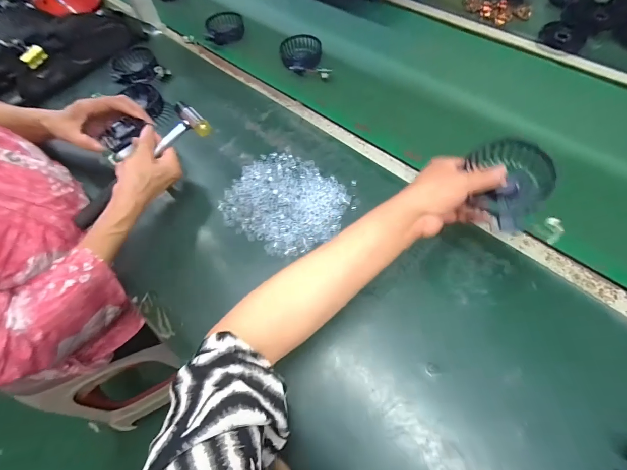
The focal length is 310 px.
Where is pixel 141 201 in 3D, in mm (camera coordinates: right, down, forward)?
(-235, -46, 428)

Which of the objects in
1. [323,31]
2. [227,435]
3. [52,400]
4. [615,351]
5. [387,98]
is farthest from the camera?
[323,31]

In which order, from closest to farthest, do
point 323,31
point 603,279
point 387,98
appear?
point 603,279, point 387,98, point 323,31

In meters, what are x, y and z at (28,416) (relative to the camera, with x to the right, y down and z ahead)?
(-0.915, 0.584, 1.002)

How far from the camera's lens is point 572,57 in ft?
2.029

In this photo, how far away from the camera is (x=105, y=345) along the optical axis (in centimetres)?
52.5

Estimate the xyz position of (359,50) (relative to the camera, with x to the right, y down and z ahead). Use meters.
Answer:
(0.116, -0.470, 0.792)

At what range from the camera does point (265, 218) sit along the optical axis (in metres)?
0.480

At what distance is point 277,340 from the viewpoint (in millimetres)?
304

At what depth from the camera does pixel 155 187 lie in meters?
0.442

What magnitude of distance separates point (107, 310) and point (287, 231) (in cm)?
27.4

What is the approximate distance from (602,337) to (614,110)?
21.70 inches

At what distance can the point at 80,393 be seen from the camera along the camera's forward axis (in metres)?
0.703

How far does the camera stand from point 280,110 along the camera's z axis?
590 mm

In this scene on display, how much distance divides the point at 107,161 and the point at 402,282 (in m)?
0.455

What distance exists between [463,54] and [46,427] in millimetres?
1624

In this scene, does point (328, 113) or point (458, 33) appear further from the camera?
point (458, 33)

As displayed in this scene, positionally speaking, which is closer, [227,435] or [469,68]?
[227,435]

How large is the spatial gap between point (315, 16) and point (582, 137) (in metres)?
0.716

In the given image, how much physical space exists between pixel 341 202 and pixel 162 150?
0.926ft

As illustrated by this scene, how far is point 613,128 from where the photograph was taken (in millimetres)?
666

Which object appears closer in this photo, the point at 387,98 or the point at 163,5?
the point at 387,98

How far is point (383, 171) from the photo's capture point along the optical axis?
51.2 centimetres
